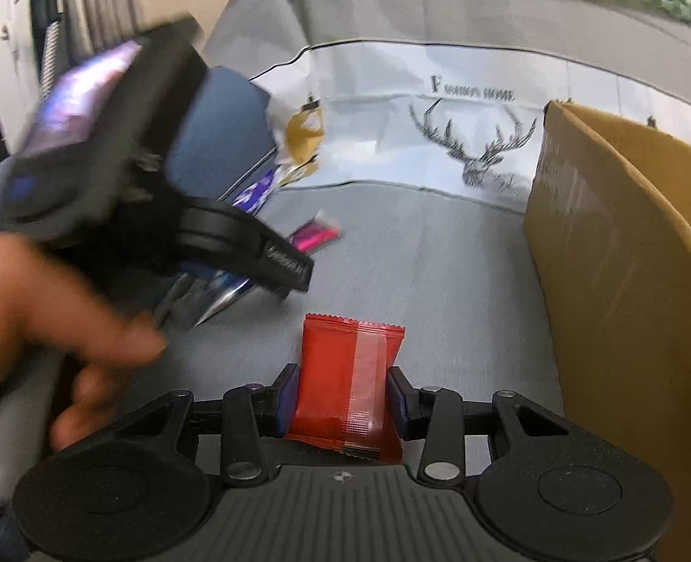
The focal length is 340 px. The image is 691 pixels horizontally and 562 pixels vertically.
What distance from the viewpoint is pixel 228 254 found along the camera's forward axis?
125 mm

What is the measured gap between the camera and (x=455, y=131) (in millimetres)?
429

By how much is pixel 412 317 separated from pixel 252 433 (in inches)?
6.46

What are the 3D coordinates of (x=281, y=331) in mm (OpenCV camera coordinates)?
(-43, 33, 220)

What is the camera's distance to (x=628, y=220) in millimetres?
113

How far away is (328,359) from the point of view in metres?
0.139

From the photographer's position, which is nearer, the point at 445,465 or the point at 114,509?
the point at 114,509

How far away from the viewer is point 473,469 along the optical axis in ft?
0.427

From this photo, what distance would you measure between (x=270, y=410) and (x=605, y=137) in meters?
0.328

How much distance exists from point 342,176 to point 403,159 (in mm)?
114

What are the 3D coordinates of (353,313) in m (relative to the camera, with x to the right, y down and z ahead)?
(0.005, 0.022, 0.226)

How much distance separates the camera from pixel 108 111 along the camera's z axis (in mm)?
71

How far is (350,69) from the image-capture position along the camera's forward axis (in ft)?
1.363

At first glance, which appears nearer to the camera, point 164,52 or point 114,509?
point 114,509

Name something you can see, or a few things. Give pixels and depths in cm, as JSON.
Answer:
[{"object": "cardboard box", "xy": [616, 245], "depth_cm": 12.3}, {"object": "red snack packet", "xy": [346, 380], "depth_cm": 13.3}]

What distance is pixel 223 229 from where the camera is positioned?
4.69 inches

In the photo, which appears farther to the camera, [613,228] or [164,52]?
[613,228]

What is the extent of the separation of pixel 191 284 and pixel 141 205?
188 millimetres
